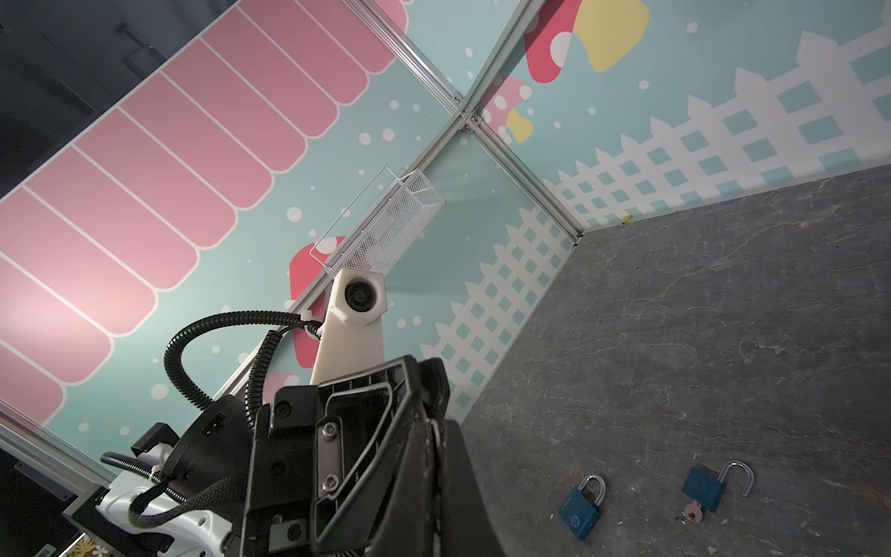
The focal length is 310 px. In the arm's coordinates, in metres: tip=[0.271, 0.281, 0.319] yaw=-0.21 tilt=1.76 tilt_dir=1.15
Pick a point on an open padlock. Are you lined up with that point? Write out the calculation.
Open padlock: pixel (705, 490)
Going straight down, the gripper lands: below the image
Offset right in the image ≈ 0.042 m
Offset up in the image ≈ 0.153 m
Image right, in the arm's axes = (cos(yaw), sin(yaw)) = (cos(-0.21), sin(-0.21)) = (0.978, -0.208)
Image up, in the arm's axes = (-sin(yaw), cos(yaw)) = (0.208, 0.978)
Move = offset right · image right + offset up · image up = 0.042 · (0.978, -0.208) + 0.153 · (0.208, 0.978) = (0.073, 0.141) m
Goal = tip + move = (0.271, 0.281) + (0.073, 0.141) = (0.344, 0.422) m
Length of the move = √(0.073² + 0.141²) = 0.159 m
Lined up (within 0.02 m)? 0.159 ≥ 0.02, so no
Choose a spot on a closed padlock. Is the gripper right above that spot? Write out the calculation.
Closed padlock: pixel (582, 507)
Going straight down, the gripper lands: below the image
Offset right in the image ≈ -0.068 m
Offset up in the image ≈ 0.213 m
Image right, in the arm's axes = (cos(yaw), sin(yaw)) = (cos(-0.21), sin(-0.21)) = (0.978, -0.208)
Image up, in the arm's axes = (-sin(yaw), cos(yaw)) = (0.208, 0.978)
Move = offset right · image right + offset up · image up = -0.068 · (0.978, -0.208) + 0.213 · (0.208, 0.978) = (-0.022, 0.222) m
Goal = tip + move = (0.271, 0.281) + (-0.022, 0.222) = (0.249, 0.503) m
Length of the move = √((-0.022)² + 0.222²) = 0.223 m
Lined up (within 0.02 m)? 0.223 ≥ 0.02, so no
